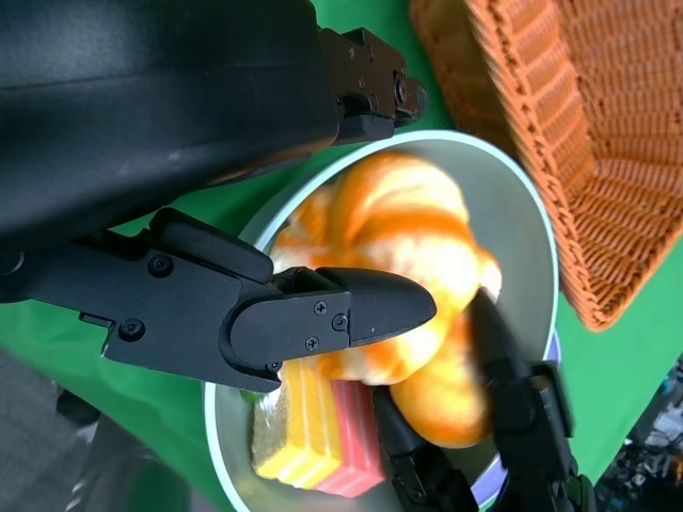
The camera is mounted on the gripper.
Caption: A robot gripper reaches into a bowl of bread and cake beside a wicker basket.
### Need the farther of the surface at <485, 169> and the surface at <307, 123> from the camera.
the surface at <485, 169>

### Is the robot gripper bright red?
No, the gripper is black.

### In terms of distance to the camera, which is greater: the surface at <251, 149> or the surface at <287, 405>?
the surface at <287, 405>

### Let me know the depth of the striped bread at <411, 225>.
18.3 cm

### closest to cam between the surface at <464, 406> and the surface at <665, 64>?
the surface at <464, 406>

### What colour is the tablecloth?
Green

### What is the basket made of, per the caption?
Wicker

